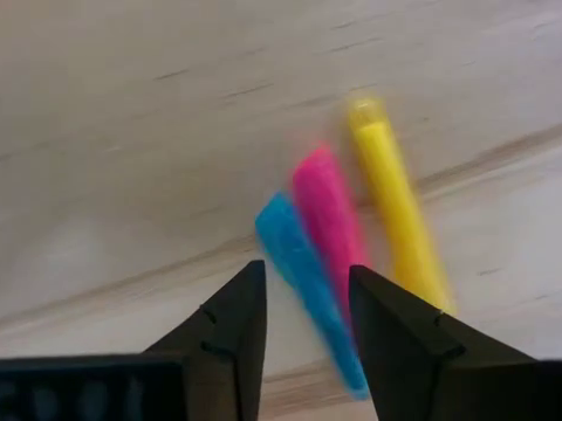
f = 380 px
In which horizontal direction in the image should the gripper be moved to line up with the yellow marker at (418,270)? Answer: right
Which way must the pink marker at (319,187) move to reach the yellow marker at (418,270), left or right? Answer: right
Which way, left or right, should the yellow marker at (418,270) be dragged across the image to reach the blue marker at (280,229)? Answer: left
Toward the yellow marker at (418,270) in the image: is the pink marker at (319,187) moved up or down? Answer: down
